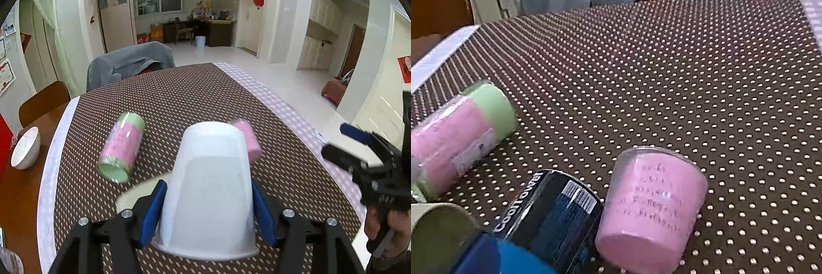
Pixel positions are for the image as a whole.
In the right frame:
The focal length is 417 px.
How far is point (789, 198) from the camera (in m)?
0.302
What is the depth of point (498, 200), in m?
0.343
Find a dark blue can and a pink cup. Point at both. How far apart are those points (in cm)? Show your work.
Dark blue can: at (538, 249), depth ≈ 22.6 cm
Pink cup: at (652, 212), depth ≈ 24.4 cm
Difference in the image plane ≈ 7.0 cm
Depth difference = 24.4 − 22.6 = 1.8 cm
Straight-line distance = √(difference in the image plane² + depth difference²) = √(7.0² + 1.8²) = 7.2 cm
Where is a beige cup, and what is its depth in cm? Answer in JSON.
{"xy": [424, 249], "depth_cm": 23.3}
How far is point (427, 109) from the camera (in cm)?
50.6
